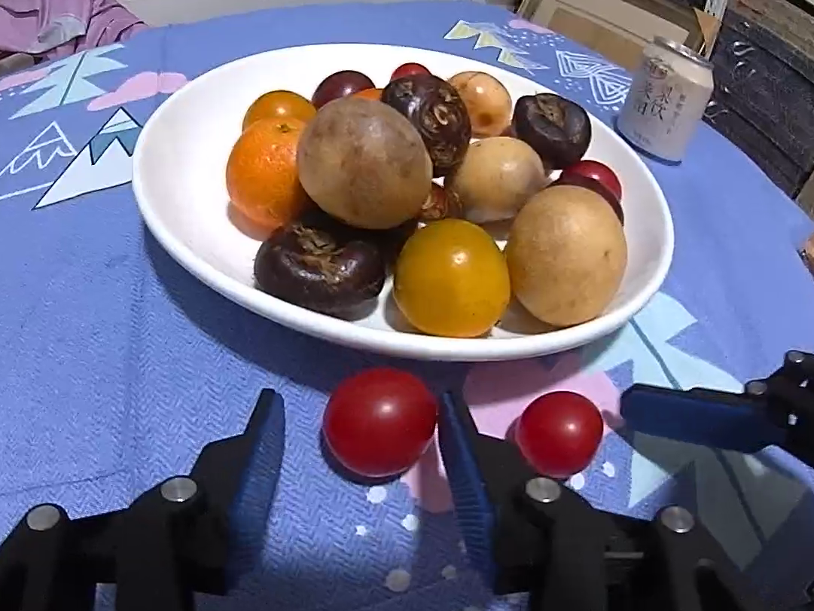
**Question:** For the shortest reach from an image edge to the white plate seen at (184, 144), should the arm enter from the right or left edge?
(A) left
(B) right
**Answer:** (A) left

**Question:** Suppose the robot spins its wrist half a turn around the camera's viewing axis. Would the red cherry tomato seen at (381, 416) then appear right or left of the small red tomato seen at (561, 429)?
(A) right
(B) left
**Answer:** (A) right

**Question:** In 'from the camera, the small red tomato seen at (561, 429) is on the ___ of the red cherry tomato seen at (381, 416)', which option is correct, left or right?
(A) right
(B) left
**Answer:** (A) right

